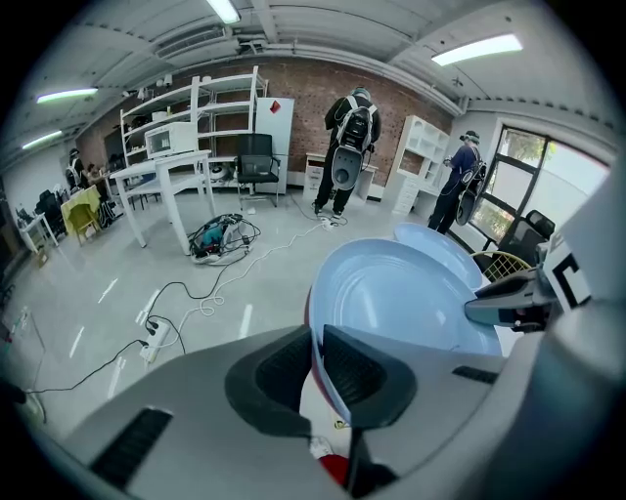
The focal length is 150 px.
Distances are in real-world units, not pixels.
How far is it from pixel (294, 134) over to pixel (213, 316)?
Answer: Close to 113.6 inches.
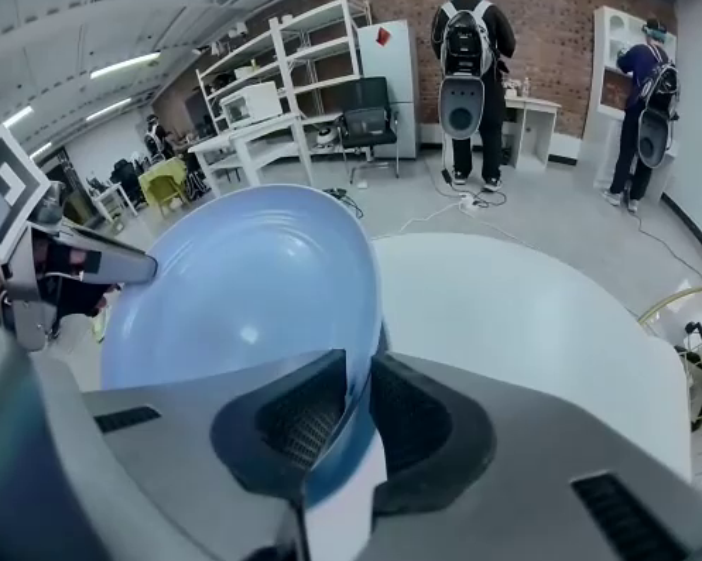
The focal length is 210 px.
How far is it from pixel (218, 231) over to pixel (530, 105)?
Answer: Close to 98.9 inches.
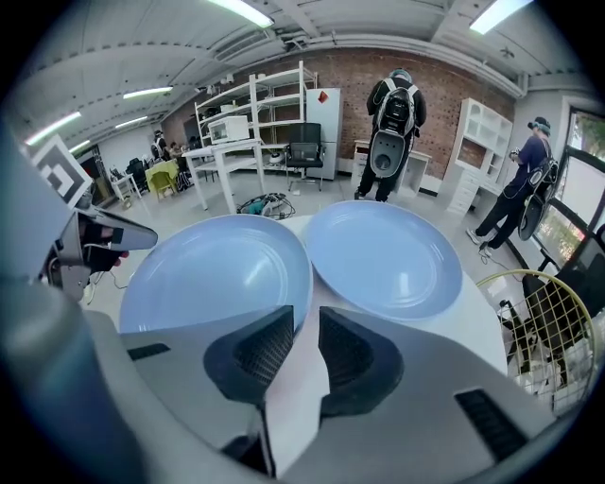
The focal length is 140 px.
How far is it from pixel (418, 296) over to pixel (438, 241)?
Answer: Close to 4.9 inches.
